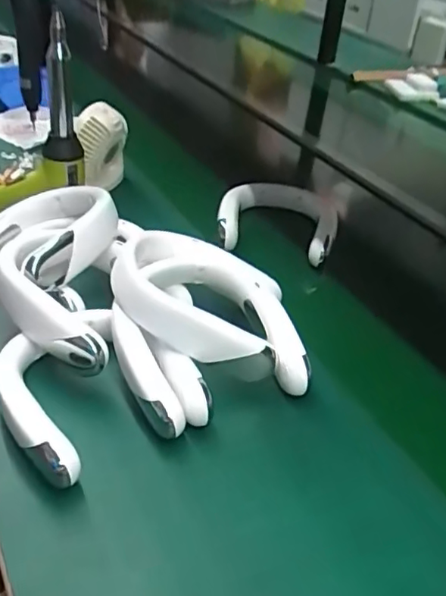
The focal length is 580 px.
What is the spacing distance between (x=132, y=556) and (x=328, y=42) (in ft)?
6.569

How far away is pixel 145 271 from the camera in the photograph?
0.672 m

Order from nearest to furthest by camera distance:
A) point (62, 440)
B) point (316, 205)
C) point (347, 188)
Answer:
1. point (62, 440)
2. point (316, 205)
3. point (347, 188)

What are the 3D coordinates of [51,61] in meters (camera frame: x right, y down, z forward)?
(-0.230, -0.316, 0.780)

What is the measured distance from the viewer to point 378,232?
1.804 metres

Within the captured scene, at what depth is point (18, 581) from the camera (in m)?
0.466

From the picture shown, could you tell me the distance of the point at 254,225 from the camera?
104.4cm

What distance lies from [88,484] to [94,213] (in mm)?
354

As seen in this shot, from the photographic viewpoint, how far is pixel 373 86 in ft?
6.134

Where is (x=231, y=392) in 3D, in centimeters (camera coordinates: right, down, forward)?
(0.9, 10.2, 61.8)

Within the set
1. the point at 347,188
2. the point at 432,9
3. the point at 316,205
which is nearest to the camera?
the point at 316,205

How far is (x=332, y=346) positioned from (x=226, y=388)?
144 mm

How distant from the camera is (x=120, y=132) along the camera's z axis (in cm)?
95.2

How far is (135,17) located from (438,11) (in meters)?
1.202

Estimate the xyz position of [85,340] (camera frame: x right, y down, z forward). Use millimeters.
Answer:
(-143, 44, 594)

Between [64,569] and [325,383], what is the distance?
1.083ft

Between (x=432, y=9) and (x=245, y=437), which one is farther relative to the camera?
(x=432, y=9)

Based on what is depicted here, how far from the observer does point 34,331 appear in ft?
2.016

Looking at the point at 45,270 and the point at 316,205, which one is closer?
the point at 45,270

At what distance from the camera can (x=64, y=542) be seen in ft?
1.634

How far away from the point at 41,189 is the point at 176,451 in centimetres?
43.6

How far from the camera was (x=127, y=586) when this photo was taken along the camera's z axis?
1.503ft
